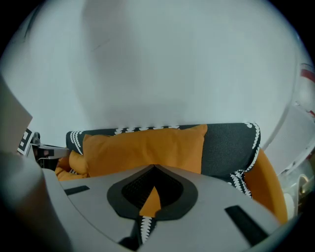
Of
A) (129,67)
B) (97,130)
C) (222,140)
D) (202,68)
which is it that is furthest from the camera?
(97,130)

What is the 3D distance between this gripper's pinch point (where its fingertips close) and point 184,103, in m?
0.22

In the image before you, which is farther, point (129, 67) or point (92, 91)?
point (92, 91)

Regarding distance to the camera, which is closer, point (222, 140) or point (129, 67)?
point (129, 67)

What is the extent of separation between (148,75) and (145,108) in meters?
0.12

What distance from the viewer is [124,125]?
1.094 feet

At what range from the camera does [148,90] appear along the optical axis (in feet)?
0.76

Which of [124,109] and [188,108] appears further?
[124,109]

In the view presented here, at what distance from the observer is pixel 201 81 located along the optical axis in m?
0.18

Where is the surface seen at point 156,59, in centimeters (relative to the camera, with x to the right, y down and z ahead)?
(-0.2, -19.2, 16.8)

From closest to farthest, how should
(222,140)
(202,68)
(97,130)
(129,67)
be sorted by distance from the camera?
1. (202,68)
2. (129,67)
3. (222,140)
4. (97,130)

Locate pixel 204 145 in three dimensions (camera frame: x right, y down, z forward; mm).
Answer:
(185, 70, 253)

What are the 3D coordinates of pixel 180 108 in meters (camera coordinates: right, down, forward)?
(0.086, -0.069, 0.252)

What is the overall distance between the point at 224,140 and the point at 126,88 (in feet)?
1.38

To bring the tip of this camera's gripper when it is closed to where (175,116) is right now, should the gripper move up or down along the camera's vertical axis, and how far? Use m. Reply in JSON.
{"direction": "up", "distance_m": 0.095}

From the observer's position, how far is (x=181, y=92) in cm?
21.8

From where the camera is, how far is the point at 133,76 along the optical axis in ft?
0.67

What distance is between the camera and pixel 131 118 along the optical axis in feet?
1.01

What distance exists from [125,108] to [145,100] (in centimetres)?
8.9

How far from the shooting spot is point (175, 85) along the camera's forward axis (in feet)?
0.68

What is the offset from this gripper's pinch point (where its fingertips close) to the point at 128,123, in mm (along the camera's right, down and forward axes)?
(-122, -74, 218)

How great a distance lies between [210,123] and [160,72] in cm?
26.3

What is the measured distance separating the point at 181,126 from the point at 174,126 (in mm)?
29

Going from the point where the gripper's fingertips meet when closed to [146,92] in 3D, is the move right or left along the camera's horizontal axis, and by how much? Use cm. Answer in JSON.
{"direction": "left", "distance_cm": 2.7}

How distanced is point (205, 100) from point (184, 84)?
9.2 cm

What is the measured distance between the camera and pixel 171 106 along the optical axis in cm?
25.3

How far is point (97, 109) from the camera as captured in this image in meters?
0.30
